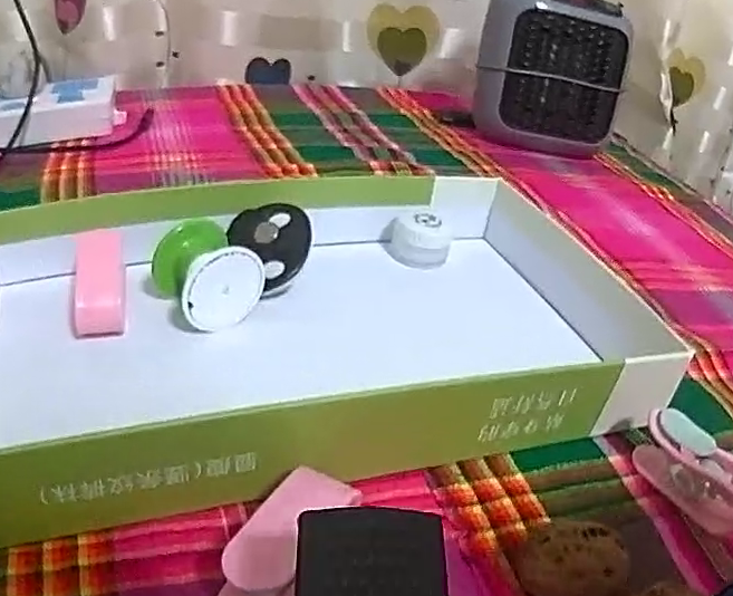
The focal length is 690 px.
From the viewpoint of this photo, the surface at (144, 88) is 54 centimetres away.
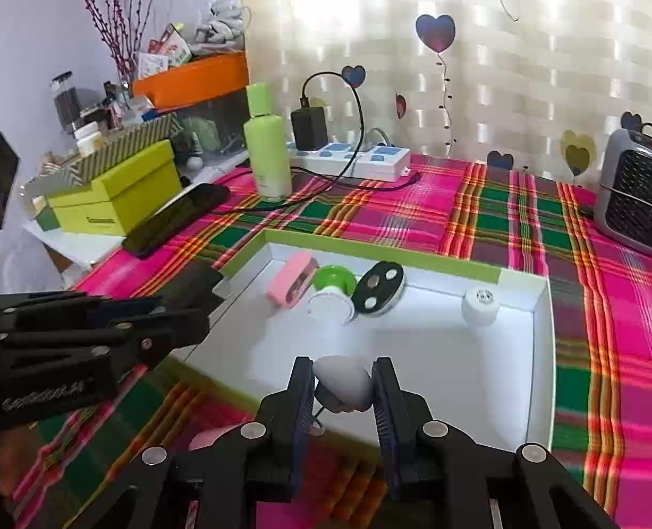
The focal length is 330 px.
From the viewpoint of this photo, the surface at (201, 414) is 19 centimetres away.
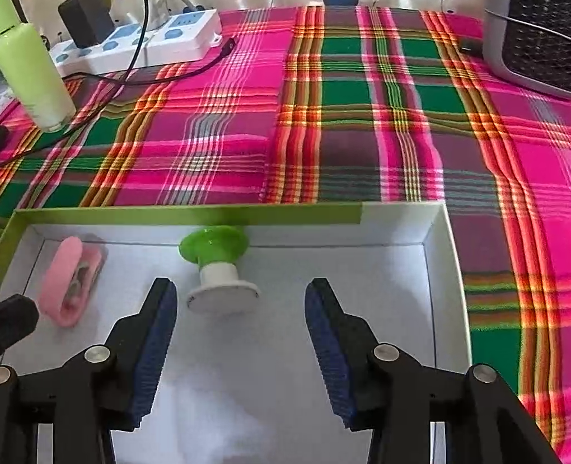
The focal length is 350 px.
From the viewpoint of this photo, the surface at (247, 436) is 13 centimetres away.
